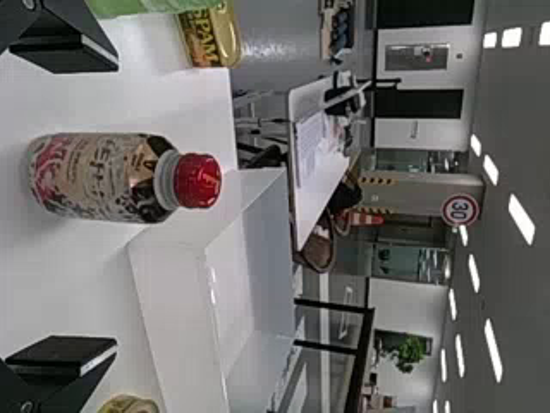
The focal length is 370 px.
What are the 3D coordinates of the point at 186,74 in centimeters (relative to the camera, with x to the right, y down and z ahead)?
(-10.9, -16.3, 46.6)

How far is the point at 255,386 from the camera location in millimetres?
600

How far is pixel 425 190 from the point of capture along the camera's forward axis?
815.9 cm

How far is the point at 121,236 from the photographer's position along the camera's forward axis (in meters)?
0.378

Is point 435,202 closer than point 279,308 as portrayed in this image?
No

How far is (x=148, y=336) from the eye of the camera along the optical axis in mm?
423

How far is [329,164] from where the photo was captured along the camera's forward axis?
1885 millimetres

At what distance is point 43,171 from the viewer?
0.264 m

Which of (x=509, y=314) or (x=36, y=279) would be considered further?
(x=509, y=314)

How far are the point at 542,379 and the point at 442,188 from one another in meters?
4.668

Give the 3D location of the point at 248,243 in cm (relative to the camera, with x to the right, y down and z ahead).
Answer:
(-4.5, 6.4, 65.0)

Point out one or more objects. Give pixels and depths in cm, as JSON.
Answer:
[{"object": "red-capped bottle", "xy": [107, 176], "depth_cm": 24.5}, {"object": "bin", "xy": [181, 317], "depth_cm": 38.6}]

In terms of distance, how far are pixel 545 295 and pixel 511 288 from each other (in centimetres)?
133.9

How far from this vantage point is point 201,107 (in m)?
0.505

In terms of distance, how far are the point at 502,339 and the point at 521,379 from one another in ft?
3.316

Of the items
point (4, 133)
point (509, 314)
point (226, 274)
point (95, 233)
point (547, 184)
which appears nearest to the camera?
point (4, 133)

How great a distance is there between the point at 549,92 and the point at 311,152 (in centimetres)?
467.4

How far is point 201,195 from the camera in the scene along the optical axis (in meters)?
0.251
